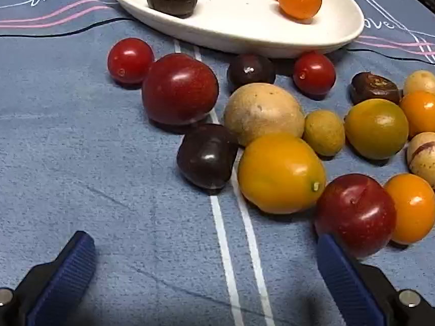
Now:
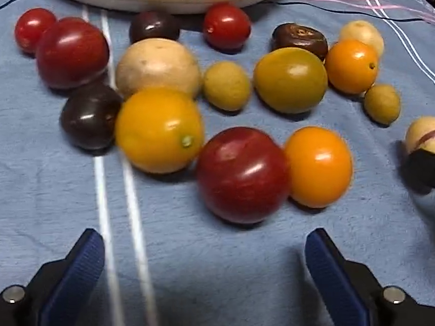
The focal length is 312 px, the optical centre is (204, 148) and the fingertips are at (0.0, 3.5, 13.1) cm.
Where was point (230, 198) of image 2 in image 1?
[352, 238]
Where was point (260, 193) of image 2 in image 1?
[377, 233]
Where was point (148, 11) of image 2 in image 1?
[245, 53]
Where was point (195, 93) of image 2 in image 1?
[301, 138]
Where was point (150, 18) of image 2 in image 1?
[250, 62]
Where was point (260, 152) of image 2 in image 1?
[377, 197]
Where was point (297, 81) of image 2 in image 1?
[386, 131]
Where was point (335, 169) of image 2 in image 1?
[426, 211]
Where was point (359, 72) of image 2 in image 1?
[429, 120]
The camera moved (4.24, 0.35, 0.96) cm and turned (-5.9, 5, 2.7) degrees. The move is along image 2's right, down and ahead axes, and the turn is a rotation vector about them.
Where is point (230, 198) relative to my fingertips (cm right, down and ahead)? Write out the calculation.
Same point in image 1: (352, 238)
Lens distortion: too large to triangulate
Estimated depth ≈ 11.3 cm
Right of the camera = (x - centre x) × depth / focal length = (230 - 204) × 11.3 / 312 = 0.9 cm
Down from the camera = (y - centre y) × depth / focal length = (198 - 148) × 11.3 / 312 = 1.8 cm
Offset = (right, down, depth) - fingertips = (0.9, 1.8, 11.3) - (0.0, 3.5, 13.1) = (0.9, -1.7, -1.8) cm
Would closing now pinch that exact spot? no
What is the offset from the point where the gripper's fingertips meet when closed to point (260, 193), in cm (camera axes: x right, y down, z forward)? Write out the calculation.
Same point in image 1: (377, 233)
Lens distortion: too large to triangulate
Estimated depth ≈ 11.1 cm
Right of the camera = (x - centre x) × depth / focal length = (260 - 204) × 11.1 / 312 = 2.0 cm
Down from the camera = (y - centre y) × depth / focal length = (193 - 148) × 11.1 / 312 = 1.6 cm
Offset = (right, down, depth) - fingertips = (2.0, 1.6, 11.1) - (0.0, 3.5, 13.1) = (2.0, -1.9, -2.0) cm
Would closing now pinch that exact spot? no
